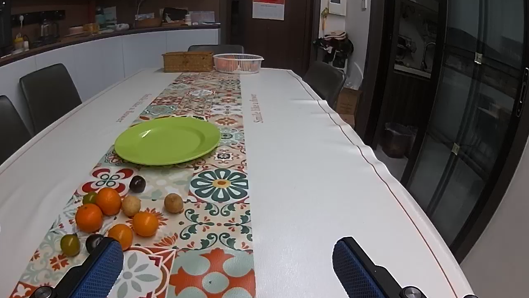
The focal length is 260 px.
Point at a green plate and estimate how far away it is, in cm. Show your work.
Pixel: (161, 140)
Edge pixels: (114, 146), (219, 135)
Apparent size = √((219 − 114)² + (146 − 135)²) = 106 px
Physical size ≈ 21.6 cm
Depth = focal length × physical size ÷ apparent size = 260 × 21.6 ÷ 106 = 53.0 cm
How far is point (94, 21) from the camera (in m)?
2.083
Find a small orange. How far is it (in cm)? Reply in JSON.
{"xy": [145, 222], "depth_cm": 29.4}
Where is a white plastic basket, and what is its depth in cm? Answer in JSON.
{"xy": [237, 64], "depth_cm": 118.1}
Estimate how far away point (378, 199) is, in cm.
37.2
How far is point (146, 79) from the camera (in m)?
1.121
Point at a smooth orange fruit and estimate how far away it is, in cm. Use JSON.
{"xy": [120, 232], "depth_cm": 27.5}
